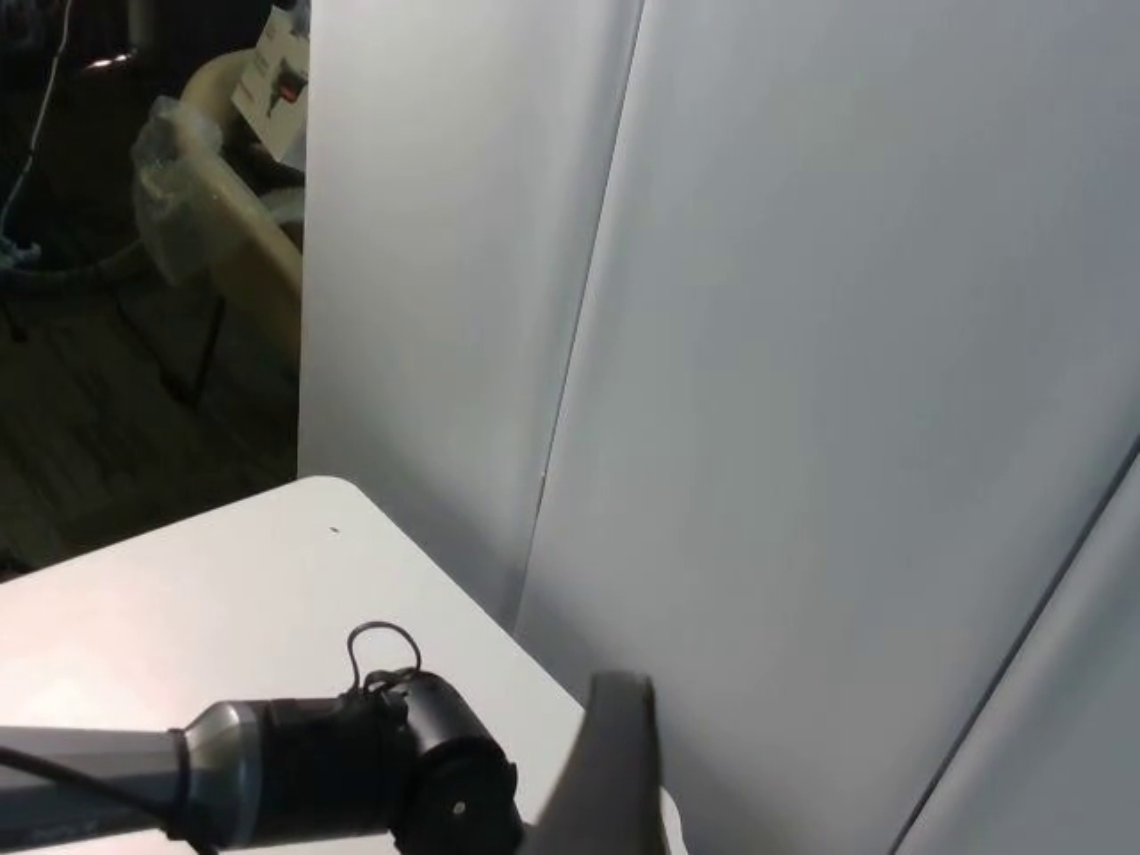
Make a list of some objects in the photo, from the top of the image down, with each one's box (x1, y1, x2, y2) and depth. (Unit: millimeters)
- white box: [232, 7, 310, 171], 1982 mm
- beige chair: [178, 52, 303, 399], 1913 mm

